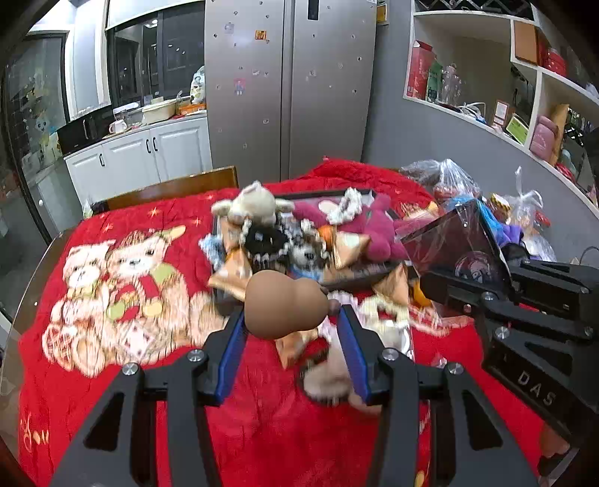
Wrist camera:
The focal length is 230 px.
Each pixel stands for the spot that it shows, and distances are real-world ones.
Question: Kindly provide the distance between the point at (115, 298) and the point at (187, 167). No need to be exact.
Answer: 149 centimeters

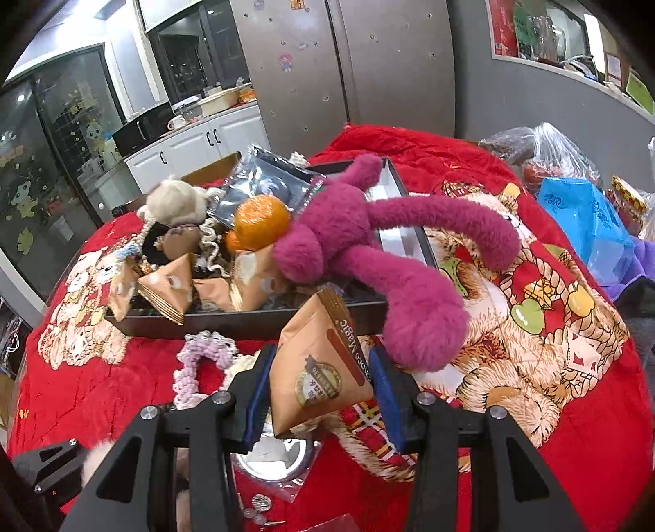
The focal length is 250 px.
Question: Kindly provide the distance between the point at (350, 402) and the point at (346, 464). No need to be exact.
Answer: 7 centimeters

